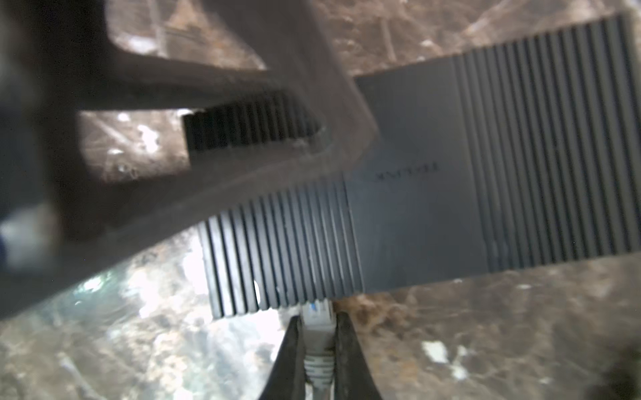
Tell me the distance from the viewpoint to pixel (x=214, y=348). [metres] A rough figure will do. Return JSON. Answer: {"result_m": 0.10}
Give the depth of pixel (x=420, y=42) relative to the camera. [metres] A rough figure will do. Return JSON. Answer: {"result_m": 0.10}
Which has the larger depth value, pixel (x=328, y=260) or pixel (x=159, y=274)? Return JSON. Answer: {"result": "pixel (x=159, y=274)"}
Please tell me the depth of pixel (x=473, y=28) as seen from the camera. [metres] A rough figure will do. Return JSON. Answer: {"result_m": 0.09}
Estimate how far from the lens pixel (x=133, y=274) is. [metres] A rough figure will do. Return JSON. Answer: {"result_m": 0.11}
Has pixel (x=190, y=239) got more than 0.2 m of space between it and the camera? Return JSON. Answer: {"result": false}
